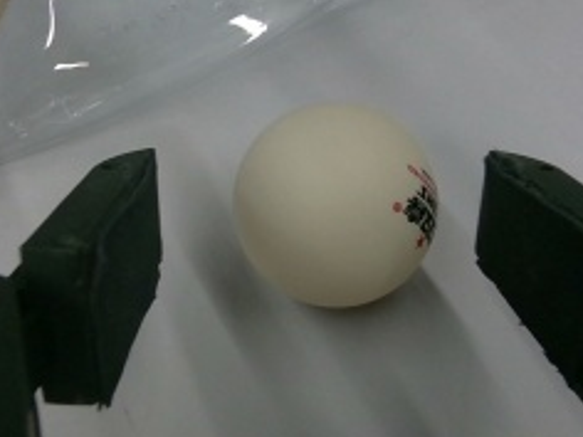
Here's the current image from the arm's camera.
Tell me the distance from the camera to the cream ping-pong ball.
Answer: 3.6 inches
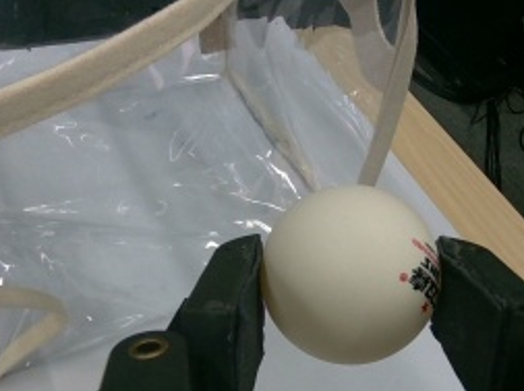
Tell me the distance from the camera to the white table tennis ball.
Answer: 3.2 inches
